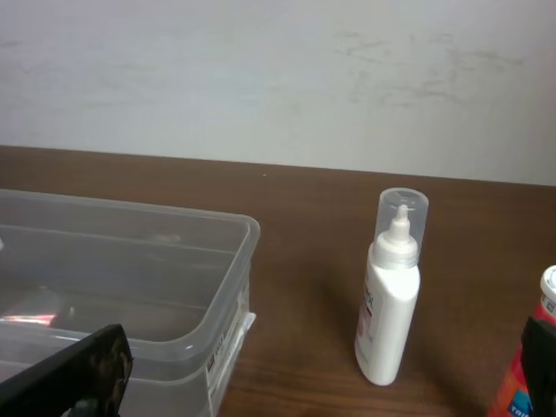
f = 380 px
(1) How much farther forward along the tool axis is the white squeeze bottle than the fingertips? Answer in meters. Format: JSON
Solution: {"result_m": 0.125}
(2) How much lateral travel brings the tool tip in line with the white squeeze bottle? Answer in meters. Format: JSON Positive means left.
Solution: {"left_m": -0.050}
